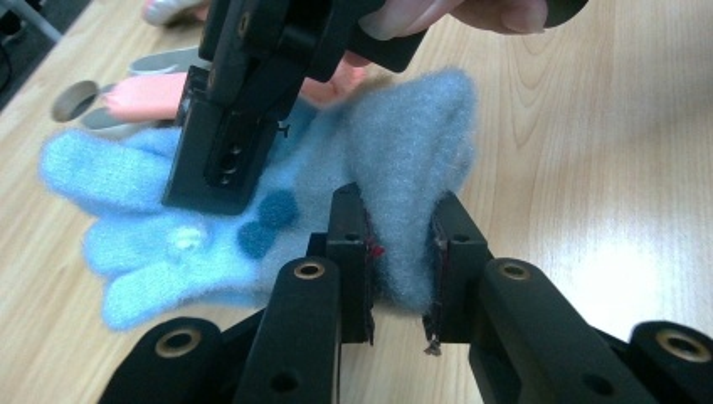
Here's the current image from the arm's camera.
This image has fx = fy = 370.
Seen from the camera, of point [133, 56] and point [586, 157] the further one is point [133, 56].
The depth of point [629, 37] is 23 centimeters.
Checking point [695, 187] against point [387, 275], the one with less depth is point [387, 275].
